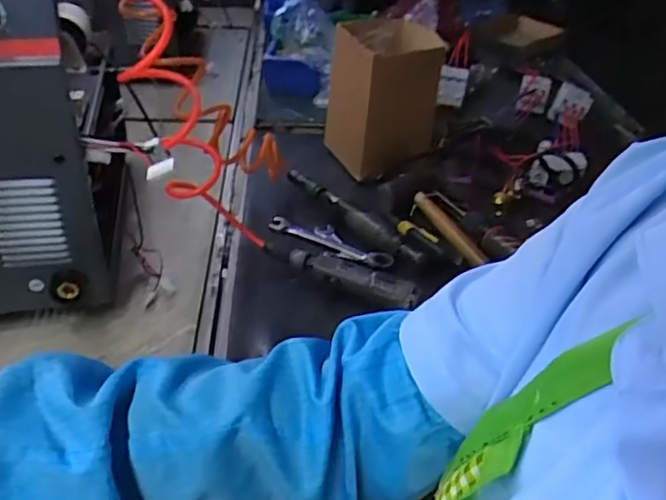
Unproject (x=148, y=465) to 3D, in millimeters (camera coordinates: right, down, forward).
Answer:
(-96, 111, 317)

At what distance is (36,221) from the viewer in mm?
643

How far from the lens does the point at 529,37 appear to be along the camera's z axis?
1.524 metres

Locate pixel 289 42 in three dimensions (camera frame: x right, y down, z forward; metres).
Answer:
(-0.087, -0.410, 1.212)

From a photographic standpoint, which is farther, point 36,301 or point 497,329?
point 36,301

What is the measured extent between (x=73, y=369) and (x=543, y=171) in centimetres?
81.9

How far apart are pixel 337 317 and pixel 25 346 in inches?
14.03

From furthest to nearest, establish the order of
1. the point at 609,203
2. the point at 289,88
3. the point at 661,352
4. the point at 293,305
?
the point at 289,88
the point at 293,305
the point at 609,203
the point at 661,352

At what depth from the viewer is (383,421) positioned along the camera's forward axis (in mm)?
330

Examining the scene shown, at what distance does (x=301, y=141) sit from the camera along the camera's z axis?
3.640 feet

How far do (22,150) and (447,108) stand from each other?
75.8cm

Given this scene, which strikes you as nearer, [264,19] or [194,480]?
[194,480]

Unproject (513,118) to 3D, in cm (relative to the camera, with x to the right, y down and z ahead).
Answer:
(33.0, -23.9, 111.6)

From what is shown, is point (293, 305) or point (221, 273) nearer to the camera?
point (293, 305)

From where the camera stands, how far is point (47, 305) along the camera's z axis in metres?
0.700

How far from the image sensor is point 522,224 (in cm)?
84.9

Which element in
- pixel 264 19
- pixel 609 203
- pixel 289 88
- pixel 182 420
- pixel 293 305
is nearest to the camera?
pixel 609 203

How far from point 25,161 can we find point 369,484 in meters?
0.464

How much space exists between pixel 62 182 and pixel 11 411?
1.234 ft

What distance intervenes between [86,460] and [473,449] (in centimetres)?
18.8

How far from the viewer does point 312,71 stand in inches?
46.30

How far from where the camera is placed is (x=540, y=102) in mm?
1137

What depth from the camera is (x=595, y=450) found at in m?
0.217
